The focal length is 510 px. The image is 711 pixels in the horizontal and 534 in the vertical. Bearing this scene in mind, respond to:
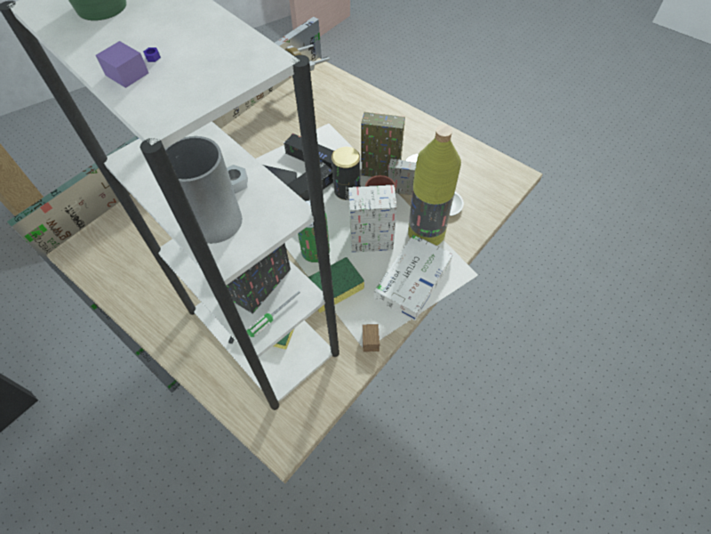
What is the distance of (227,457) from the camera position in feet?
5.96

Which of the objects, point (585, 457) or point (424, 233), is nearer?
point (424, 233)

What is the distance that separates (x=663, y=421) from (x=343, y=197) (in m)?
1.52

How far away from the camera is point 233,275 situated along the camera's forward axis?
1.965ft

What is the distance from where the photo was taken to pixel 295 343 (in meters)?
1.03

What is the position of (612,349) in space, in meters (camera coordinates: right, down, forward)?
(1.029, 0.329, 2.020)

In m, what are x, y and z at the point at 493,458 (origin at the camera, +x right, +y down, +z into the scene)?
(0.493, 0.683, 1.801)

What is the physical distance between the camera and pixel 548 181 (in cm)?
250.7

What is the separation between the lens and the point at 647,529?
5.487ft

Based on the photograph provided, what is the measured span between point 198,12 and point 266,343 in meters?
0.47

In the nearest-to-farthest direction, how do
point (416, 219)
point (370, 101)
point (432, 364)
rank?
point (416, 219)
point (370, 101)
point (432, 364)

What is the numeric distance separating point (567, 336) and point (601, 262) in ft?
1.39

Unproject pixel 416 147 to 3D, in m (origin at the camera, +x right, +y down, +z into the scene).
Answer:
(0.161, -0.317, 1.337)

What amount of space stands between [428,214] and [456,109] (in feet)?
6.36

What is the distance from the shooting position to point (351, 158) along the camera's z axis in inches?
45.20

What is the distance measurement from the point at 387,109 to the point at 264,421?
90.9 cm

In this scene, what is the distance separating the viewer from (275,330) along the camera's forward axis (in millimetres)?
800

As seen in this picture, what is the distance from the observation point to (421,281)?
3.503ft

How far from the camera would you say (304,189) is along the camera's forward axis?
1.21 meters

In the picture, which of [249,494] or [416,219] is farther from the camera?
[249,494]

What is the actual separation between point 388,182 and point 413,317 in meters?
0.32

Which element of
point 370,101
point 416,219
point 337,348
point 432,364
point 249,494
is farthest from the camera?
point 432,364
